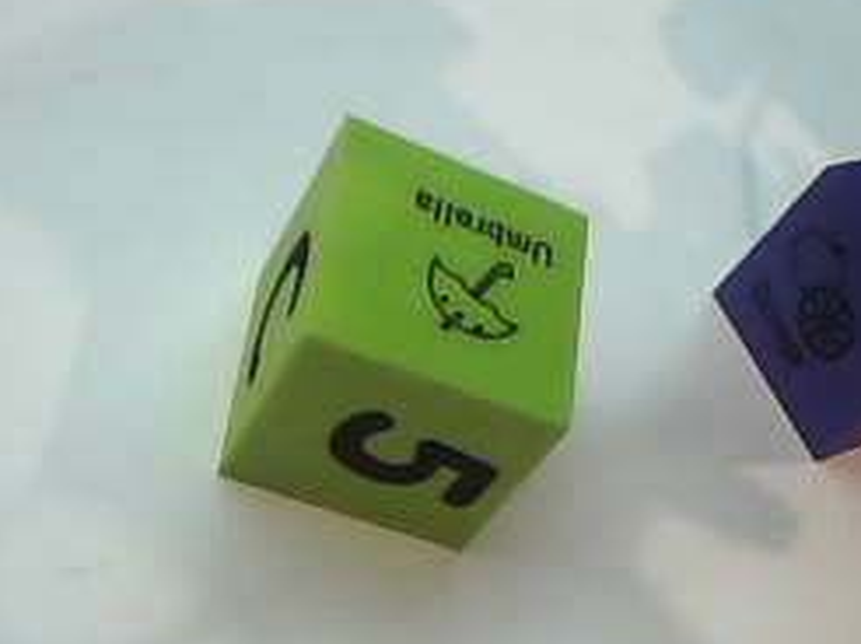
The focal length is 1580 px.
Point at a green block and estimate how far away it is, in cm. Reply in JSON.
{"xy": [411, 337], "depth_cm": 26.6}
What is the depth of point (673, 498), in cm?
35.3
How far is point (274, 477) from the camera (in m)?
0.297
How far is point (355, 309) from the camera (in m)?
0.263
